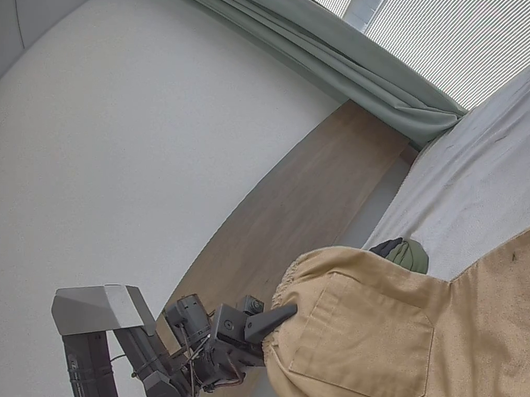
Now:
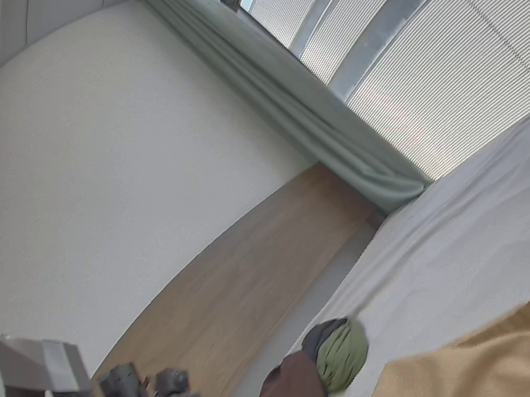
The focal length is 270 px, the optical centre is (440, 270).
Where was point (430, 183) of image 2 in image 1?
[464, 113]
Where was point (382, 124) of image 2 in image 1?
[411, 57]
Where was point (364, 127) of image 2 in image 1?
[392, 61]
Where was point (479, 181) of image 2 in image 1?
[519, 106]
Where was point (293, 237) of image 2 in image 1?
[332, 175]
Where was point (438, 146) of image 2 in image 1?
[467, 76]
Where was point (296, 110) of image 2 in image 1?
[321, 50]
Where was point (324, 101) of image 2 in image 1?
[348, 39]
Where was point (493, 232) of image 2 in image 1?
out of view
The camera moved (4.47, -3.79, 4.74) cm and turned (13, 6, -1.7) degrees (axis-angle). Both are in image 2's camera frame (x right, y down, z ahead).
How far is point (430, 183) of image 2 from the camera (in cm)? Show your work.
Same point in image 1: (464, 113)
Lens distortion: too large to triangulate
Depth by eye: about 123.6 cm
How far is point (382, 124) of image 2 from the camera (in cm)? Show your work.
Same point in image 1: (411, 57)
Lens distortion: too large to triangulate
Depth by eye: about 114.5 cm
